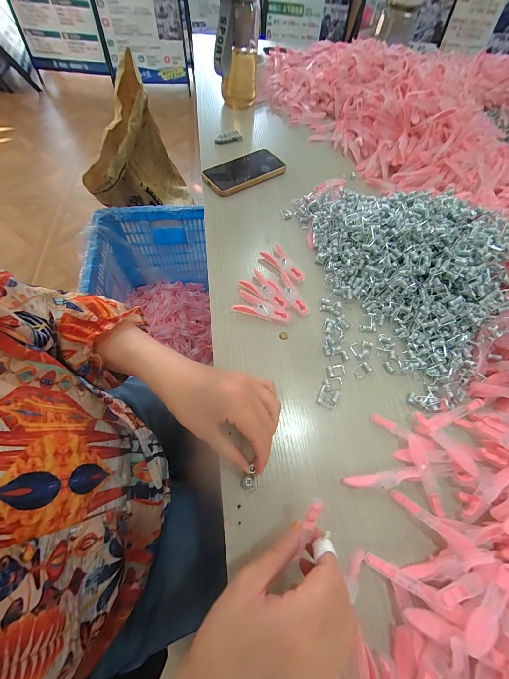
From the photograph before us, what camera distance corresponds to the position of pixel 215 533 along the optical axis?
0.384m

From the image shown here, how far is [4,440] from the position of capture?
0.179 meters

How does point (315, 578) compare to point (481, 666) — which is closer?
point (315, 578)

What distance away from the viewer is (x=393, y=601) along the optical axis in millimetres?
219

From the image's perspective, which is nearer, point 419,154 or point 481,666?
point 481,666

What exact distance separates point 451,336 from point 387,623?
0.308 meters

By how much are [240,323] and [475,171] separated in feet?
1.793

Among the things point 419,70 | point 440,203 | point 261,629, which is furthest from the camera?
point 419,70

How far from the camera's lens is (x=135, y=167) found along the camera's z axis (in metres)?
1.085

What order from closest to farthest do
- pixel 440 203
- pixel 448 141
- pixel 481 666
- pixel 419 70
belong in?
pixel 481 666, pixel 440 203, pixel 448 141, pixel 419 70

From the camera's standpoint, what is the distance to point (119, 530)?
0.839 ft

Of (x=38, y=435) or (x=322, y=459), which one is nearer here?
(x=38, y=435)

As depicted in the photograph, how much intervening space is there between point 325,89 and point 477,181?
422mm

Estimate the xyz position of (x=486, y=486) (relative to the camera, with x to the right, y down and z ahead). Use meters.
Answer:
(0.236, 0.150, 0.256)

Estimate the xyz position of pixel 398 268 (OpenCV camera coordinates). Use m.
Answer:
(0.205, -0.101, 0.357)

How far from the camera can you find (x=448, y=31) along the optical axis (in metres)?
1.674

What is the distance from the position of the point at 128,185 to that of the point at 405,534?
4.465 ft

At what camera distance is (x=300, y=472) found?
267mm

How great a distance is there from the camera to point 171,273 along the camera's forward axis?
1.202m

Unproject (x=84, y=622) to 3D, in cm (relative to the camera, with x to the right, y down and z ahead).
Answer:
(-14.3, 23.8, 21.2)

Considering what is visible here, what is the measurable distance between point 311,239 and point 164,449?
1.436 ft

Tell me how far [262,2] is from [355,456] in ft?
8.707

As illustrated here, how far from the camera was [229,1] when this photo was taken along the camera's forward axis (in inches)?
18.66
